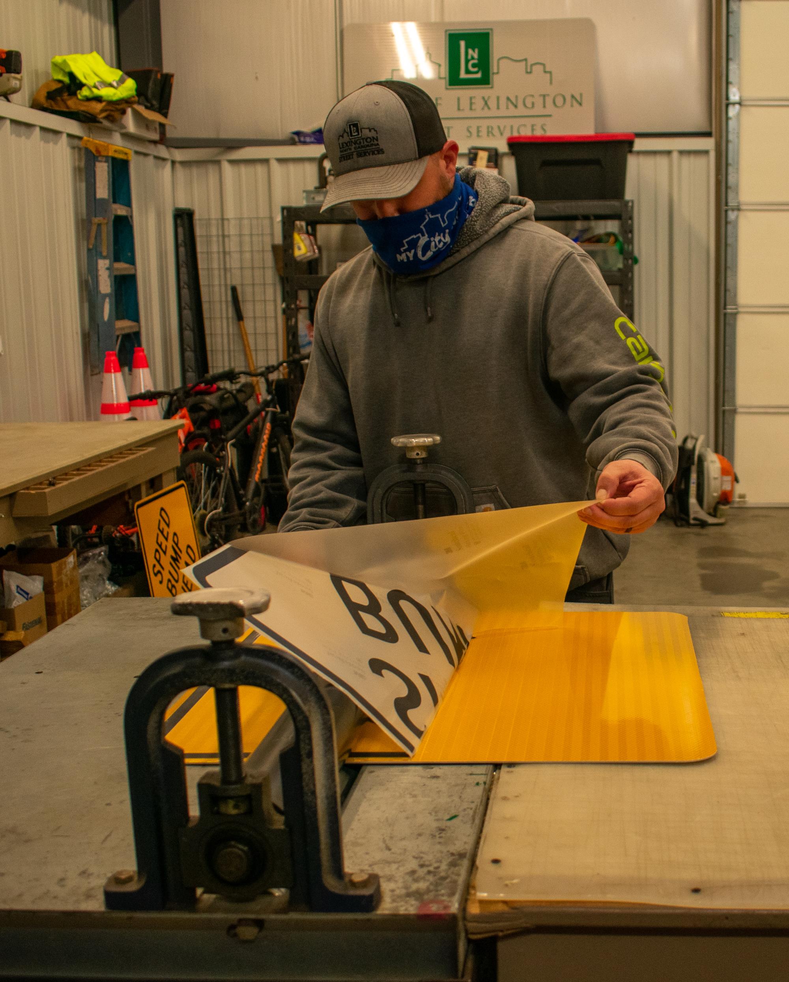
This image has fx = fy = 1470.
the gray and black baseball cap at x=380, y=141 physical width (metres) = 0.18
